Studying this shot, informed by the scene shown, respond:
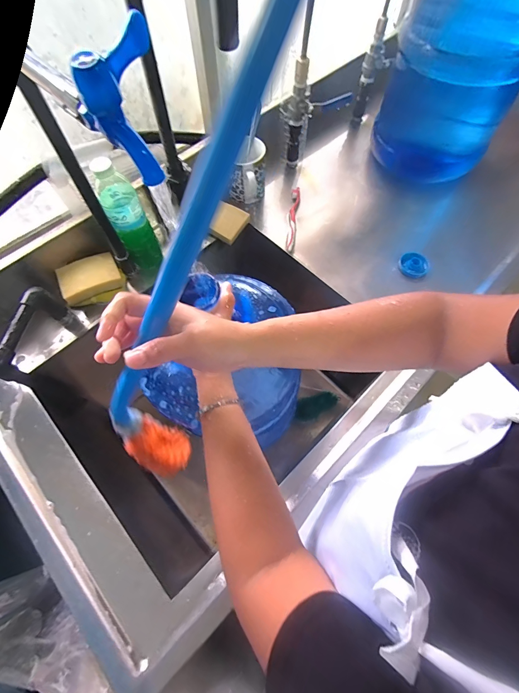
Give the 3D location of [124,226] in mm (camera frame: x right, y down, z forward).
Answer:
(-226, -201, 529)

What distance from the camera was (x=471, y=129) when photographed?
0.711 meters

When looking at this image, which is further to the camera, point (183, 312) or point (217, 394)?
point (217, 394)

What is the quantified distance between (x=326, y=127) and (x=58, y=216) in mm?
707

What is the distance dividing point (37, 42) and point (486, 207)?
0.920 meters

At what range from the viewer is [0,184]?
1.738ft

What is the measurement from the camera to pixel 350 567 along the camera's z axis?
0.735ft

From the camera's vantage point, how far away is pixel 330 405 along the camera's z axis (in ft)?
2.838

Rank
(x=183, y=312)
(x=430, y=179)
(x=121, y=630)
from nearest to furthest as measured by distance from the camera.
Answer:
(x=183, y=312), (x=121, y=630), (x=430, y=179)

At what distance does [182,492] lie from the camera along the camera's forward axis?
2.524 feet

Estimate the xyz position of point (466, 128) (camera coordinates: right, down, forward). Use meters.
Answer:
(0.464, -0.489, 0.711)

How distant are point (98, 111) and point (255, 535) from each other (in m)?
0.369

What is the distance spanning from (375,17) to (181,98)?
82.4 cm

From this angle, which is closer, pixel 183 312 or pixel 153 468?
pixel 183 312

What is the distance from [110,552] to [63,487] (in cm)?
11.8

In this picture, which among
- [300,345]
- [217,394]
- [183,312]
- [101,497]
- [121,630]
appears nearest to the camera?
[183,312]

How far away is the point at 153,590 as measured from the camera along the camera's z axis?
421mm

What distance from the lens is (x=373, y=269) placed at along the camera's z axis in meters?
0.635

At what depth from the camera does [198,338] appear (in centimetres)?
26.2

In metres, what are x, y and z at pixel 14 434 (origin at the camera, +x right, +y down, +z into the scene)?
(-0.387, 0.140, 0.501)

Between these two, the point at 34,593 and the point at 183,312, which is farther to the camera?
the point at 34,593

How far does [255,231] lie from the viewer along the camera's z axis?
0.676m

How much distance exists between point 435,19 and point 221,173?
27.50 inches
